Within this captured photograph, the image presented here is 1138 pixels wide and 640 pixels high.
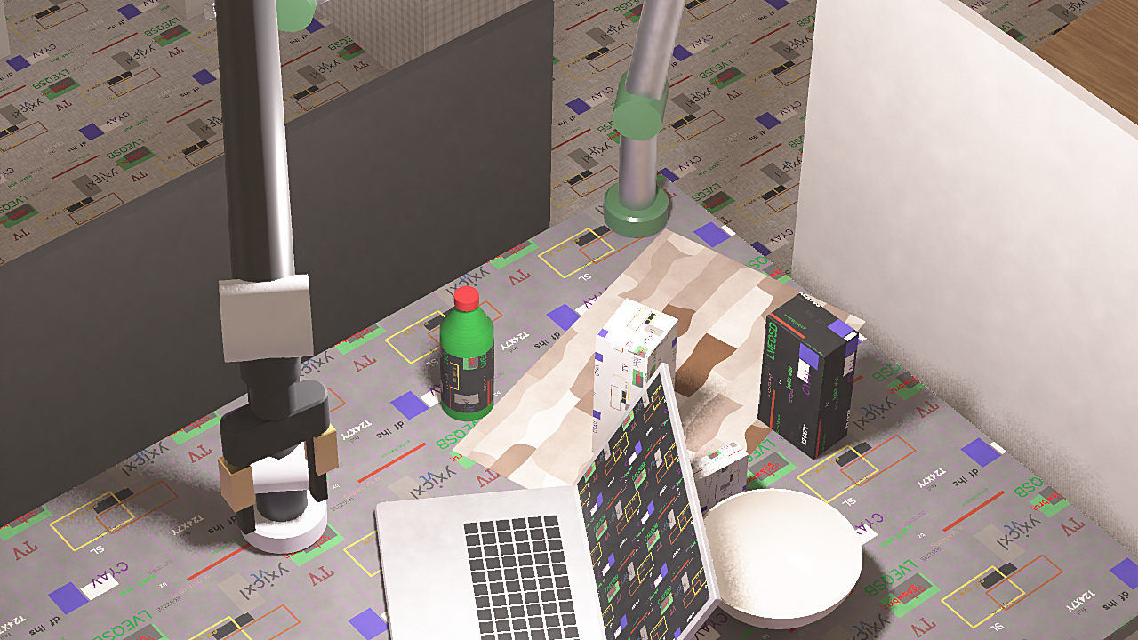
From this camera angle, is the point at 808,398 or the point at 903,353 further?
the point at 903,353

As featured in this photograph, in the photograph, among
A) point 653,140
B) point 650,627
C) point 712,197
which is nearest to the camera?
point 650,627

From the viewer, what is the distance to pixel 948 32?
392.5 cm

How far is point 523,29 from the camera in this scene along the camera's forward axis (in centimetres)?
410.7

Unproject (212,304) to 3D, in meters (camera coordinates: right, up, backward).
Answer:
(-0.467, 0.020, -4.006)

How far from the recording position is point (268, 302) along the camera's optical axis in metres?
2.927

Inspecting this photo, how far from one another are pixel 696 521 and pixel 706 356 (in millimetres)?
503

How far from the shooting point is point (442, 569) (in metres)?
3.558

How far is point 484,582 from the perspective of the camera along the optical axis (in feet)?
11.630

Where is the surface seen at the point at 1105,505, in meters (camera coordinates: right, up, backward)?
(0.721, -0.249, -4.117)

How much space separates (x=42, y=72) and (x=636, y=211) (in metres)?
1.681

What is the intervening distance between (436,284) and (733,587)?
91.3 centimetres

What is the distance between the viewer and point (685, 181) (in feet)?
16.797

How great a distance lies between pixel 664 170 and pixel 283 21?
1603 mm

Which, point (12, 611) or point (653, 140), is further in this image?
point (653, 140)

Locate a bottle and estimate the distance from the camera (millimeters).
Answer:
(467,358), 3666 millimeters

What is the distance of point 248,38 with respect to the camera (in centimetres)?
304.3

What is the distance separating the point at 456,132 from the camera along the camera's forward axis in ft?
13.576
